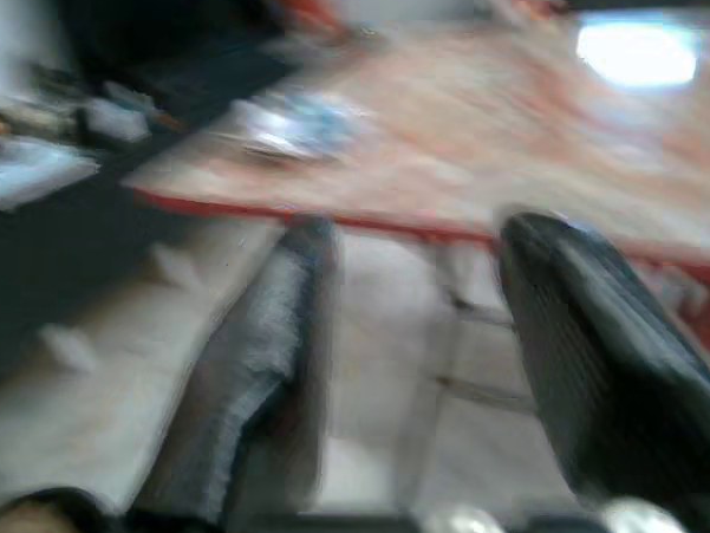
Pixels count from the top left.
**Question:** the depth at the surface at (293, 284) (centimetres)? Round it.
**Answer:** Roughly 7 cm.

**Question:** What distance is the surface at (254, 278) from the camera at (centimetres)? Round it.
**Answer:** Roughly 7 cm.

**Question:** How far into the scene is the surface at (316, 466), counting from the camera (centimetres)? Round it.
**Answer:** Roughly 7 cm.

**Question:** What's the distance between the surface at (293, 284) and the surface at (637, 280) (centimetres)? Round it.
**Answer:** Roughly 5 cm.

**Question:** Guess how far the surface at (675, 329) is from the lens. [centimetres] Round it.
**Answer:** Roughly 6 cm.

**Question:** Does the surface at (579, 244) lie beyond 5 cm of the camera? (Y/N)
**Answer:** Y.

